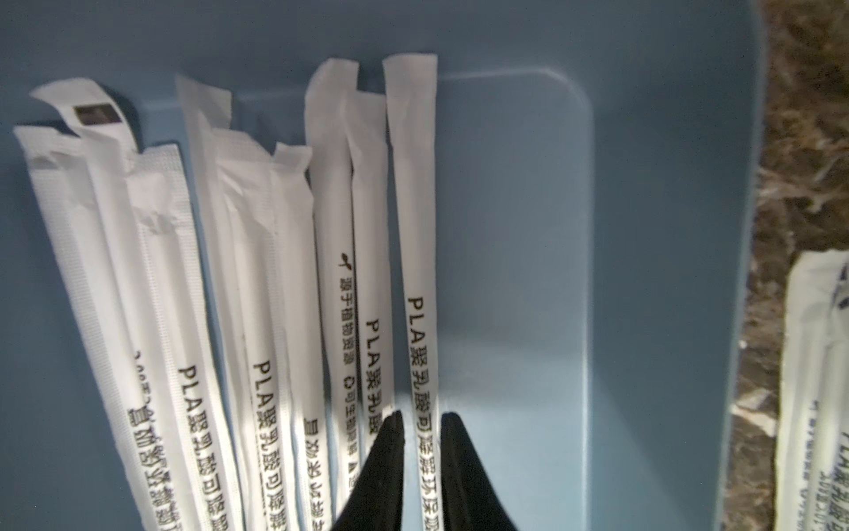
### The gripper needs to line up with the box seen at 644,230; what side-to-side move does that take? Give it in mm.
63 millimeters to the right

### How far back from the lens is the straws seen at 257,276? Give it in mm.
91 millimeters

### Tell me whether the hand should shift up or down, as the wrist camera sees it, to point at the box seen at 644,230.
Up

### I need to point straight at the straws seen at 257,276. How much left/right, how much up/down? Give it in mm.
49 millimeters to the left; 42 millimeters up

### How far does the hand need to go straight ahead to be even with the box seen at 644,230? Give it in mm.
14 millimeters

